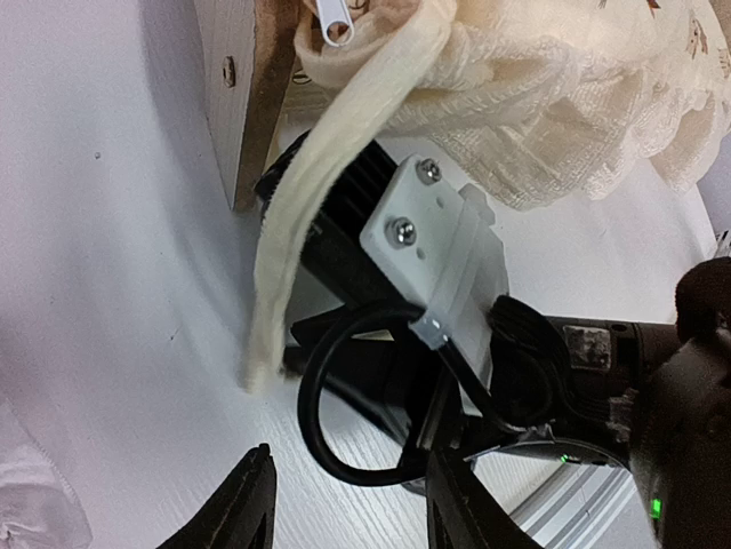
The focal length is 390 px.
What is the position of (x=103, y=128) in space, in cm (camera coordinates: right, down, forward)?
(-15.5, -8.6, 19.6)

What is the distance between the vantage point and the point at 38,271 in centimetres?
16.8

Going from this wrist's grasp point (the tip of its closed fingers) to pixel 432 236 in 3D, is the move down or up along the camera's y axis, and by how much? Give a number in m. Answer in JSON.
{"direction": "up", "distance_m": 0.062}

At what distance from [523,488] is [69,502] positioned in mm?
287

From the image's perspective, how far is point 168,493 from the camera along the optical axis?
0.553 ft

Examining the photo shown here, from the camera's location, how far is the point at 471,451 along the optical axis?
0.126 m

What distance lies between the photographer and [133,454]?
0.549 feet

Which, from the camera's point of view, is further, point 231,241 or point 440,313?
point 231,241

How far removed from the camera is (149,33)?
0.714ft

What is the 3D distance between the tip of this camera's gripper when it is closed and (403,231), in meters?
0.063

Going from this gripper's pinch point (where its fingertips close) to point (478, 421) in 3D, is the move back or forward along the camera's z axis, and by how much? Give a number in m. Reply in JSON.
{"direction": "forward", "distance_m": 0.034}

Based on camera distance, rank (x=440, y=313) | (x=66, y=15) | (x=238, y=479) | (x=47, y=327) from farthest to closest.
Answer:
(x=66, y=15) > (x=47, y=327) > (x=440, y=313) > (x=238, y=479)

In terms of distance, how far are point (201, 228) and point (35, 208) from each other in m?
0.107

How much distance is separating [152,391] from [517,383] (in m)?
0.174

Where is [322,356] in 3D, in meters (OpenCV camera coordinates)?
(-0.009, 0.026, 0.113)

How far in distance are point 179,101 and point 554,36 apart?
0.217 metres

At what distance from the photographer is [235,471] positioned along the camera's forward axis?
0.078m

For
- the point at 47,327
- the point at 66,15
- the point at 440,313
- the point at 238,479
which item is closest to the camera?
the point at 238,479

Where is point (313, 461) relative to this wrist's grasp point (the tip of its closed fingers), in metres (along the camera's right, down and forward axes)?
(-0.023, 0.055, 0.106)

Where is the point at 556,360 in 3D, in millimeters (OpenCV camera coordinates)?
(70, 32, 119)

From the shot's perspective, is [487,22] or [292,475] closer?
[487,22]

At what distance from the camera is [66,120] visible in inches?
7.39

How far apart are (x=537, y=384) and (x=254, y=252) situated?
0.160m

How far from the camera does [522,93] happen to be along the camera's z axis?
0.094 metres

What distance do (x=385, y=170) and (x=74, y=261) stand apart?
18.1 cm

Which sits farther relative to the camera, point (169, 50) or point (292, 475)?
point (169, 50)

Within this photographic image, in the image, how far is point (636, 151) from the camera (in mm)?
187
